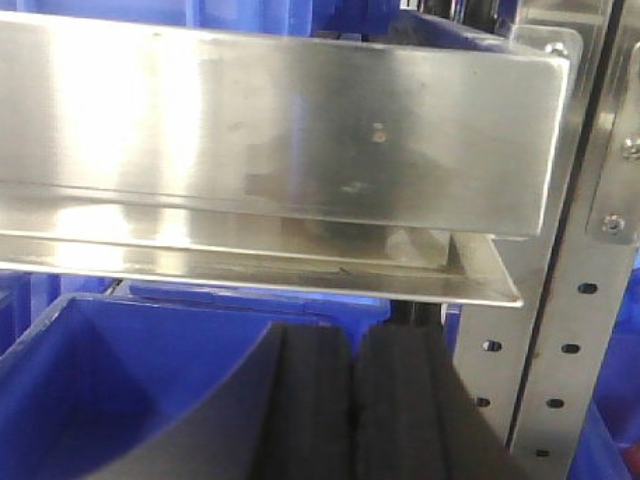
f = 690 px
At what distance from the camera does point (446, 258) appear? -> The camera is 29.6 cm from point (446, 258).
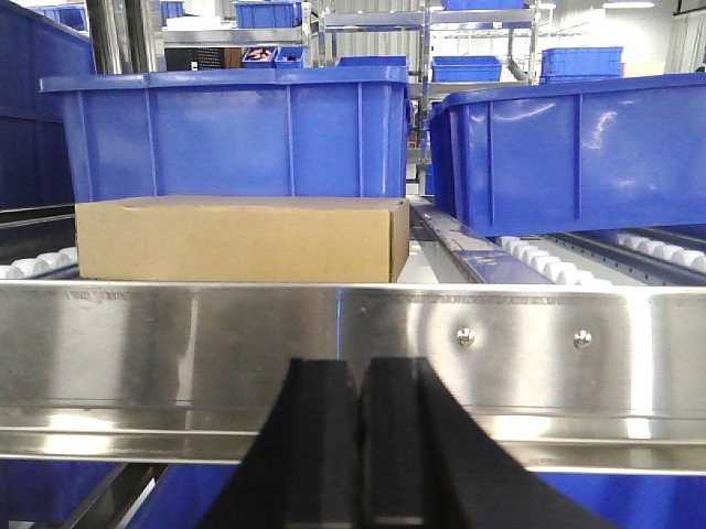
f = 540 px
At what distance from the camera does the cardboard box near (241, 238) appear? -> The camera is 38.0 cm from the cardboard box near (241, 238).
